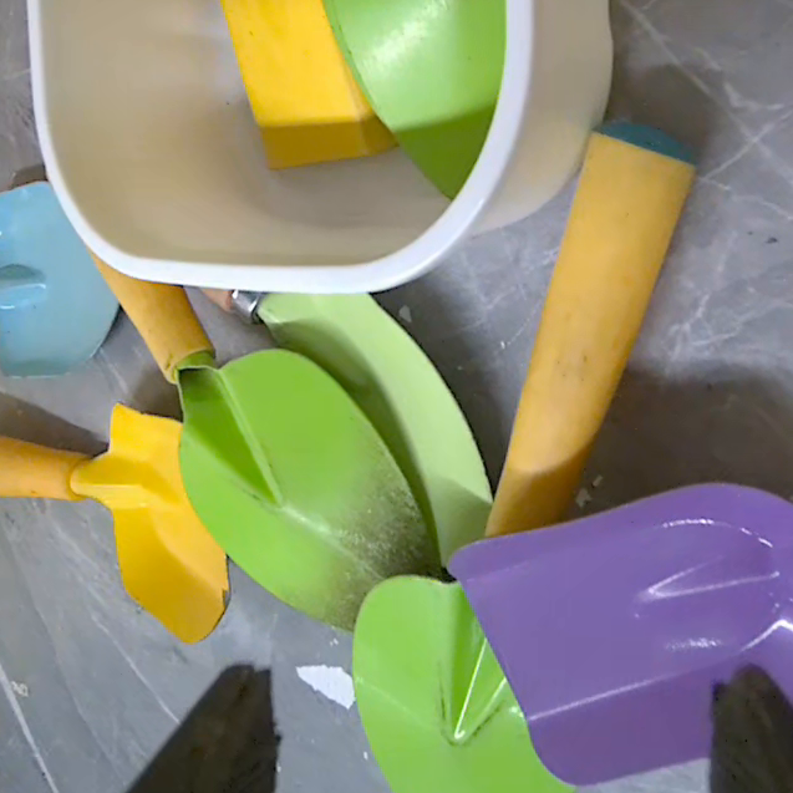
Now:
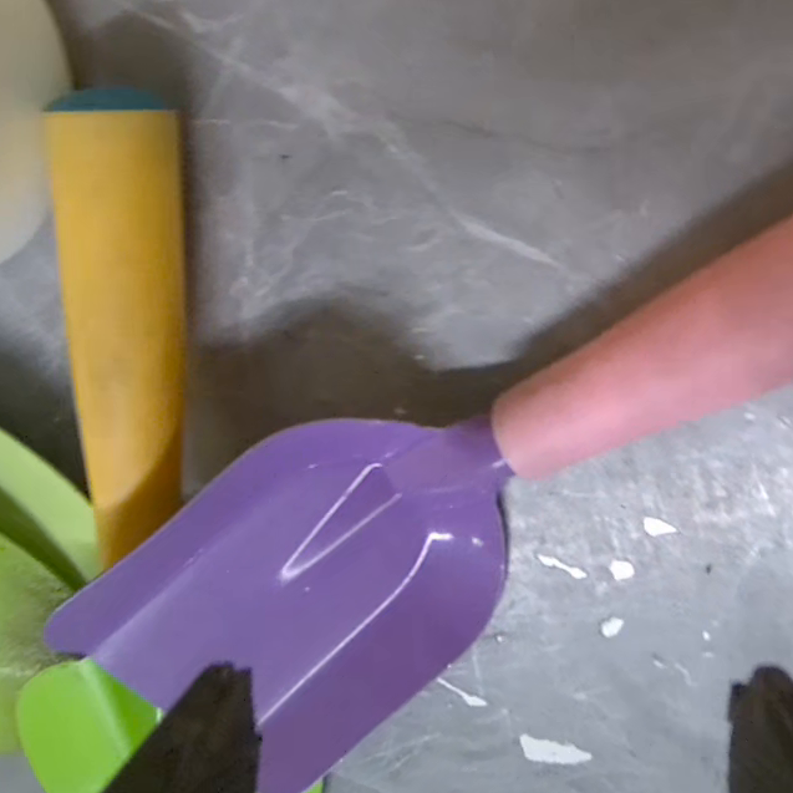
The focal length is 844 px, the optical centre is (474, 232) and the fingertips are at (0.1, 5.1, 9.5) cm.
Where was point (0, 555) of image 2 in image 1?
[377, 458]
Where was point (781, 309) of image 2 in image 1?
out of view
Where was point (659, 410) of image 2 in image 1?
out of view
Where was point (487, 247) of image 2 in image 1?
out of view
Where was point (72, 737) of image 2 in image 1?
[401, 638]
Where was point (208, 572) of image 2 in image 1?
[583, 562]
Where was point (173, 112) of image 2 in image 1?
[693, 167]
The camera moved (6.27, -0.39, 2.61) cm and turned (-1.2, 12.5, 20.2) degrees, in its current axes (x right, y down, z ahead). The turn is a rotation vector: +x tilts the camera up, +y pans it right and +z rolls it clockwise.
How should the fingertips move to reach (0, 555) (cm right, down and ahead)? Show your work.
In image 1: (377, 458)
Lens distortion: small
With the camera's turn undone = (377, 458) rotated by (1.2, -12.5, -20.2) degrees = (274, 501)
Disparity in x = 274 - 0 = 274 px
Pixels from centre = 274 - 474 = -200 px
Depth = (focal length * move right - pixels from centre * move ahead) / disparity = (844 * 6.27 - (-200) * 2.61) / 274 = (5291.88 - (-522)) / 274 = 5813.88 / 274 = 21.2 cm
Right of the camera ≈ -12.0 cm
Down from the camera ≈ 7.6 cm
Offset = (right, down, depth) - fingertips = (-12.0, 7.6, 21.2) - (0.1, 5.1, 9.5) = (-12.1, 2.5, 11.7) cm
Would the fingertips close on that exact spot? no
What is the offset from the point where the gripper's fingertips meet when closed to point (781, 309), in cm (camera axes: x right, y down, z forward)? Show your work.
In image 1: out of view, so can't triangulate
Estimated depth ≈ 13.7 cm
Right of the camera = (x - centre x) * depth / focal length = (781 - 474) * 13.7 / 844 = 5.0 cm
Down from the camera = (y - centre y) * depth / focal length = (309 - 232) * 13.7 / 844 = 1.2 cm
Offset = (right, down, depth) - fingertips = (5.0, 1.2, 13.7) - (0.1, 5.1, 9.5) = (4.9, -3.9, 4.2) cm
Would the fingertips close on that exact spot? no
